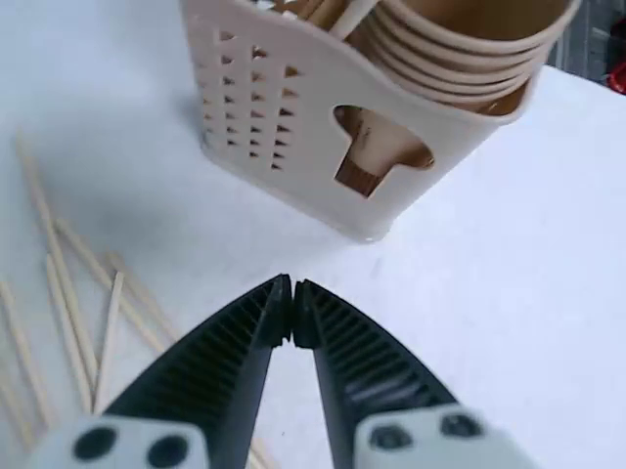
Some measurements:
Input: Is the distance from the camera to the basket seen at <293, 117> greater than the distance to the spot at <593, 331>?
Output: no
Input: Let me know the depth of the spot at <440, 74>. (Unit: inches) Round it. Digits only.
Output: 6
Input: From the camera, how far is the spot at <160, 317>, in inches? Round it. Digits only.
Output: 11
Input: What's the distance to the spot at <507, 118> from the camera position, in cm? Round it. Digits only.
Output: 16
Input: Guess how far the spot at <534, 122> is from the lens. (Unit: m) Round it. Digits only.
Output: 0.37
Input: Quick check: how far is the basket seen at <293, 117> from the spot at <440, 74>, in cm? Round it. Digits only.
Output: 8
